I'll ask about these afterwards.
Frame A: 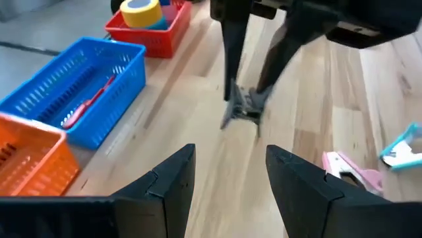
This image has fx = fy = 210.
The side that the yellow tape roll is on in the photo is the left.
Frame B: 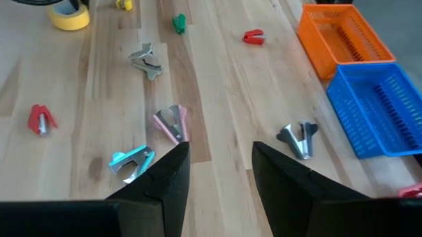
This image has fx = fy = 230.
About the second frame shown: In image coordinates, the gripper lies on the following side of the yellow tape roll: right.
